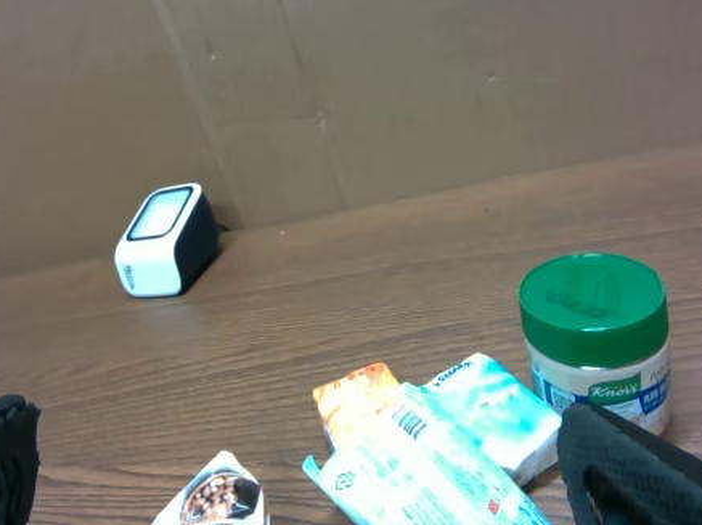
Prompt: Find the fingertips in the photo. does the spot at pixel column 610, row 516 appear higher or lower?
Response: Lower

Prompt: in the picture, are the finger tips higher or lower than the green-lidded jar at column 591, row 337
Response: Lower

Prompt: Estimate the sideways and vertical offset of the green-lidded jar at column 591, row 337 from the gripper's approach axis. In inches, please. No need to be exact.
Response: 5 in right, 3 in down

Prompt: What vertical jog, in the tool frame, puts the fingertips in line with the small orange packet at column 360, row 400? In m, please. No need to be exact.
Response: 0.14 m down

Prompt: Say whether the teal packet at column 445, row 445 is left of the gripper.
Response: No

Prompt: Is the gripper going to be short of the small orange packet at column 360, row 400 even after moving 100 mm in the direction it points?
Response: Yes

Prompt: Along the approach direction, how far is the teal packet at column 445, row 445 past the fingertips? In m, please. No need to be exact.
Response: 0.12 m

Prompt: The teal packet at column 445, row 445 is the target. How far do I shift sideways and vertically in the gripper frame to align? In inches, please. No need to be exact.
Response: 3 in right, 5 in down

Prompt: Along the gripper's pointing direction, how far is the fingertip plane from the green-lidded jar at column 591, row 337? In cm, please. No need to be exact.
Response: 12 cm

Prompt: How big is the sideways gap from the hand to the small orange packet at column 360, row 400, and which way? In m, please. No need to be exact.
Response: 0.03 m right

